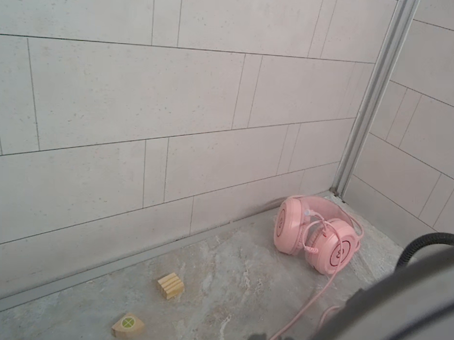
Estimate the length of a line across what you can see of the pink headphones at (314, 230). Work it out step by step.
Actual span ≈ 16.3 cm
Endpoints: (279, 212), (355, 252)
Apparent span = sqrt((355 - 279)^2 + (252 - 212)^2) = 86 px
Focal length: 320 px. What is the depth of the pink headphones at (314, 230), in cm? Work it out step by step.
Distance from the camera = focal length * actual span / apparent span = 320 * 16.3 / 86 = 60.7 cm
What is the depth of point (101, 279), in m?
0.505
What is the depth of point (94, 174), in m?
0.472
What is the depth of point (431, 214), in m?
0.763
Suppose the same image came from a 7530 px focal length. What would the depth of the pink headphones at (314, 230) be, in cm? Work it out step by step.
Distance from the camera = focal length * actual span / apparent span = 7530 * 16.3 / 86 = 1427.2 cm
